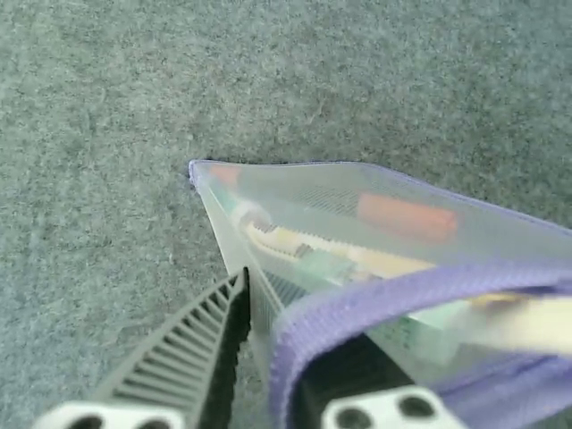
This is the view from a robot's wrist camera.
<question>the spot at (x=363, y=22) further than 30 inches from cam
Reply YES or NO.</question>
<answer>NO</answer>
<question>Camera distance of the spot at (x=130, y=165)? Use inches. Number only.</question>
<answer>10.5</answer>
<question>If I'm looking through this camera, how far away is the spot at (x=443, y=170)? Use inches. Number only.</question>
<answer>12.4</answer>
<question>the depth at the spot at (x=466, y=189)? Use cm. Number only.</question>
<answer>31.7</answer>
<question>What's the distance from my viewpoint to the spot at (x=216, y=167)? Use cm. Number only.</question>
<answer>27.4</answer>
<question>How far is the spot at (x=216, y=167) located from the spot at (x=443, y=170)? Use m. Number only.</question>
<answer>0.175</answer>
